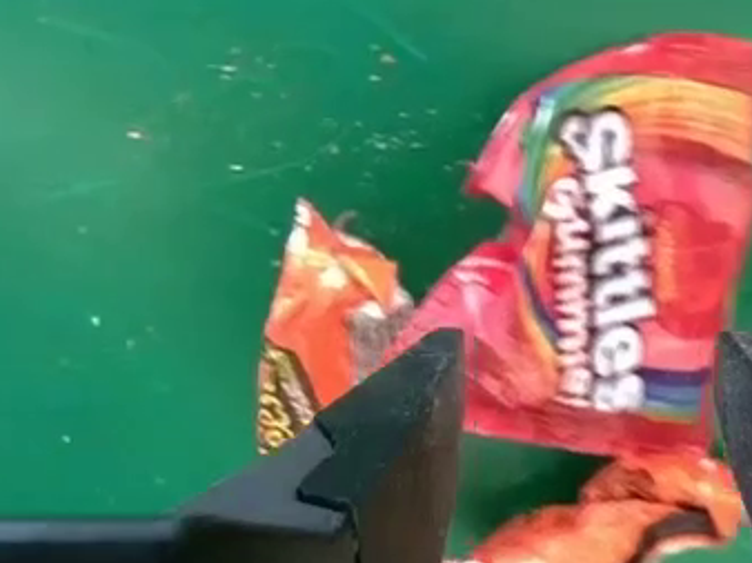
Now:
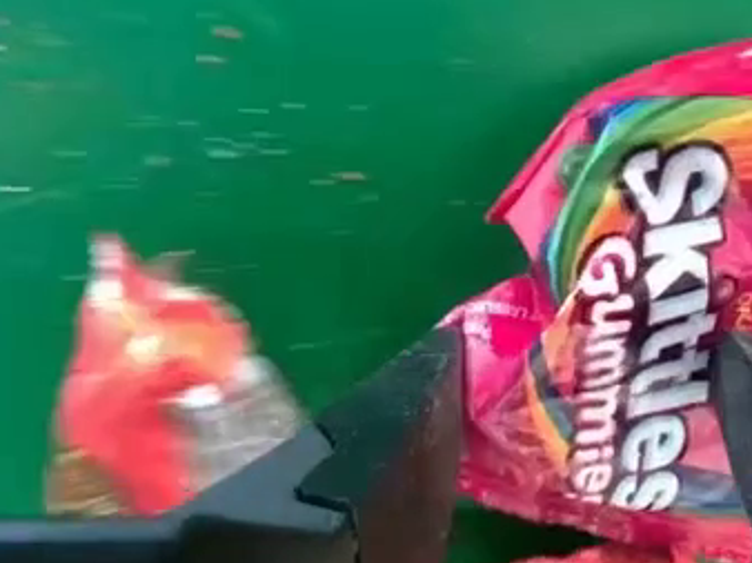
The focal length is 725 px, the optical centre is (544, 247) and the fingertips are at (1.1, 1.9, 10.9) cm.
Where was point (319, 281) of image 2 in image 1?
[439, 241]
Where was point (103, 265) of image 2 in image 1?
[299, 222]
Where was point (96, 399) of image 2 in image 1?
[294, 315]
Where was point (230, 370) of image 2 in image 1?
[387, 294]
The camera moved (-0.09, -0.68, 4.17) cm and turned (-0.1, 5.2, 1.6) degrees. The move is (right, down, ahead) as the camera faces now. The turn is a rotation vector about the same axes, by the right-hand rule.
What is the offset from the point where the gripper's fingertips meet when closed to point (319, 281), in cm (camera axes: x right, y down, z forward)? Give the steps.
Same point in image 1: (439, 241)
Lens distortion: small
With the camera's turn undone = (439, 241) rotated by (0.1, -5.2, -1.6) degrees = (371, 244)
Disparity in x = 371 − 319 = 52 px
Pixels from centre = 371 − 544 = -173 px
Depth = (focal length × move right − pixels from centre × move ahead) / disparity = (725 × (-0.09) − (-173) × 4.17) / 52 = (-65.25 − (-721.41)) / 52 = 656.16 / 52 = 12.6 cm
Right of the camera = (x − centre x) × depth / focal length = (319 − 544) × 12.6 / 725 = -3.9 cm
Down from the camera = (y − centre y) × depth / focal length = (281 − 247) × 12.6 / 725 = 0.6 cm
From the fingertips = (right, down, depth) − fingertips = (-3.9, 0.6, 12.6) − (1.1, 1.9, 10.9) = (-5.0, -1.3, 1.7) cm
Between the fingers? no
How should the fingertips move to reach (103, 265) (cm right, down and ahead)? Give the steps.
Same point in image 1: (299, 222)
Lens distortion: small
With the camera's turn undone = (299, 222) rotated by (0.1, -5.2, -1.6) degrees = (222, 228)
Disparity in x = 222 − 103 = 119 px
Pixels from centre = 222 − 544 = -322 px
Depth = (focal length × move right − pixels from centre × move ahead) / disparity = (725 × (-0.09) − (-322) × 4.17) / 119 = (-65.25 − (-1342.74)) / 119 = 1277.49 / 119 = 10.7 cm
Right of the camera = (x − centre x) × depth / focal length = (103 − 544) × 10.7 / 725 = -6.5 cm
Down from the camera = (y − centre y) × depth / focal length = (265 − 247) × 10.7 / 725 = 0.3 cm
From the fingertips = (right, down, depth) − fingertips = (-6.5, 0.3, 10.7) − (1.1, 1.9, 10.9) = (-7.6, -1.6, -0.2) cm
Between the fingers? no
